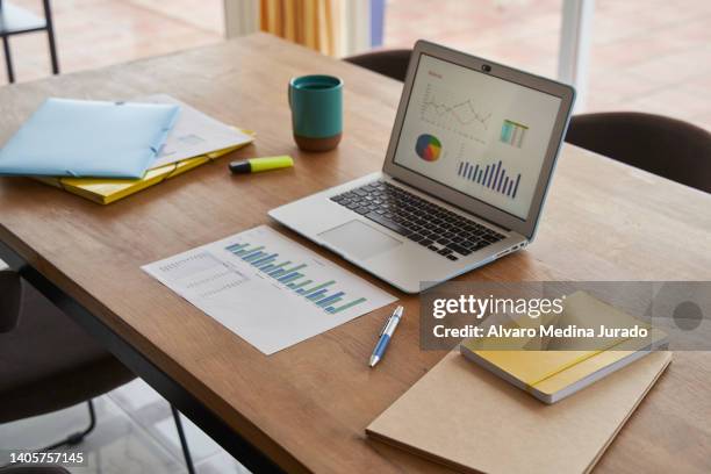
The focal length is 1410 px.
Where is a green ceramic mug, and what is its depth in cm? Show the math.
Pixel: (316, 112)
Edges: (315, 74), (318, 150)
Size in pixels = √((318 − 315)² + (150 − 74)²) = 76 px
True size ≈ 12.4 cm
Distance = focal length × true size / size in pixels = 1410 × 12.4 / 76 = 230.1 cm
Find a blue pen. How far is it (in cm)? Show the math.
Pixel: (386, 336)
Edges: (371, 366), (401, 307)
Size in pixels = √((401 − 371)² + (366 − 307)²) = 66 px
True size ≈ 8.6 cm
Distance = focal length × true size / size in pixels = 1410 × 8.6 / 66 = 183.7 cm
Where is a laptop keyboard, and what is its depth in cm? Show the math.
Pixel: (417, 220)
Edges: (338, 194), (492, 243)
Size in pixels = √((492 − 338)² + (243 − 194)²) = 162 px
True size ≈ 23.7 cm
Distance = focal length × true size / size in pixels = 1410 × 23.7 / 162 = 206.3 cm
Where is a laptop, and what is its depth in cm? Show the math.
Pixel: (446, 173)
Edges: (346, 259), (558, 83)
Size in pixels = √((558 − 346)² + (259 − 83)²) = 276 px
True size ≈ 40.4 cm
Distance = focal length × true size / size in pixels = 1410 × 40.4 / 276 = 206.4 cm
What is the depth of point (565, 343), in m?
1.793
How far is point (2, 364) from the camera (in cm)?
226.7
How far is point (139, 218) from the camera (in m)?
2.116
